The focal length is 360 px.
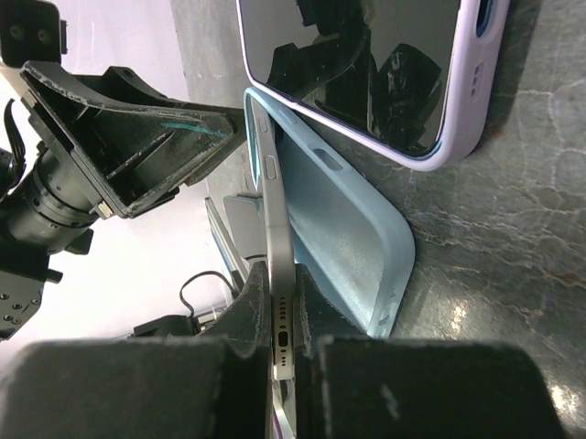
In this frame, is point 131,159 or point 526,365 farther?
point 131,159

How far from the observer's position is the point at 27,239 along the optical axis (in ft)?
0.89

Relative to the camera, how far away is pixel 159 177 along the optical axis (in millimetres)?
213

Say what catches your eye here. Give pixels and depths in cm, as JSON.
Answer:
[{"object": "phone", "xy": [275, 210], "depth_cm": 11.7}]

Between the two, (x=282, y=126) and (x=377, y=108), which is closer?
(x=377, y=108)

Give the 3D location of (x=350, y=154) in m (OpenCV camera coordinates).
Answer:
(0.024, -0.027, 0.143)

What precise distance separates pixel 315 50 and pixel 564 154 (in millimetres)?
84

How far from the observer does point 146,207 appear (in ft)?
0.70

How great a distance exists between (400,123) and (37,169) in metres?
0.25

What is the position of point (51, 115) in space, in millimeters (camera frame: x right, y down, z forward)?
(-137, -60, 202)

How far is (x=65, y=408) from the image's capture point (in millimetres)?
30

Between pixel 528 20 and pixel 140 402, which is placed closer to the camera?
pixel 140 402

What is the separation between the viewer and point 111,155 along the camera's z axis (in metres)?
0.22

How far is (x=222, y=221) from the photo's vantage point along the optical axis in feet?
1.89

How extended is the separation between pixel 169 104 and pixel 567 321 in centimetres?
24.5

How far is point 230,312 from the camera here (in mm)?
93

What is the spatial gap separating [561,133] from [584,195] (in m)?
0.01

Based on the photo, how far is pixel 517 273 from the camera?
85 millimetres
